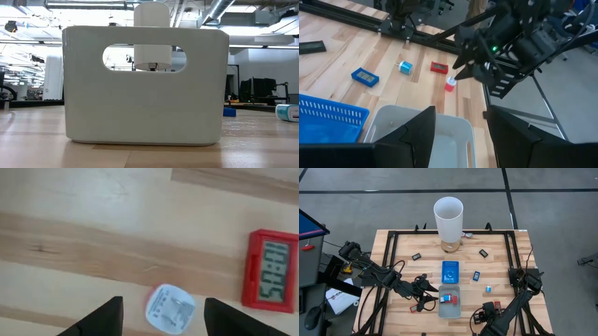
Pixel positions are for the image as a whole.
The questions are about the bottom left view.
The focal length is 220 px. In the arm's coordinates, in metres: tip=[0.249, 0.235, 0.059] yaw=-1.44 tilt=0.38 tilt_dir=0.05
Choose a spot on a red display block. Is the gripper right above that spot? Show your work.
Red display block: pixel (272, 271)
Going straight down, the gripper lands at: (157, 298)
Error right in the image ≈ 0.092 m
Error up in the image ≈ 0.019 m
Image right, in the arm's axes = (cos(yaw), sin(yaw)) = (cos(-1.44), sin(-1.44)) = (0.130, -0.991)
Image up, in the arm's axes = (-sin(yaw), cos(yaw)) = (0.991, 0.130)
Move = error right × image right + error up × image up = 0.092 × (0.130, -0.991) + 0.019 × (0.991, 0.130) = (0.031, -0.089) m
Target = tip + move = (0.249, 0.235) + (0.031, -0.089) = (0.280, 0.146) m
Length of the move = √(0.031² + (-0.089)²) = 0.094 m
Lined up (within 0.02 m)? 0.094 ≥ 0.02, so no
